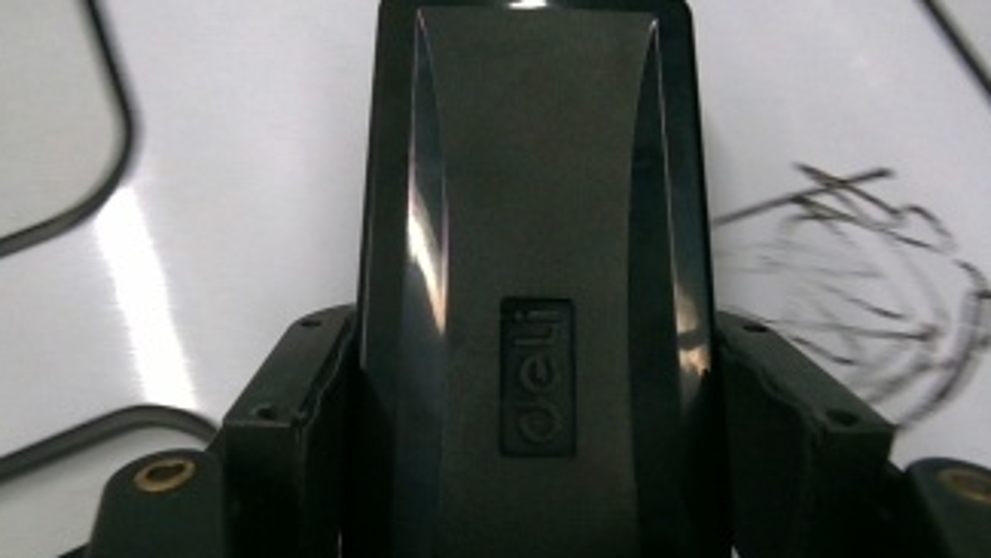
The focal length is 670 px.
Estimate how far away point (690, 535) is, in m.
0.069
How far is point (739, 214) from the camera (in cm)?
12.5
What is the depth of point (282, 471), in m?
0.062
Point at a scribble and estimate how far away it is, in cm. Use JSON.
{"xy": [840, 266], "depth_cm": 12.2}
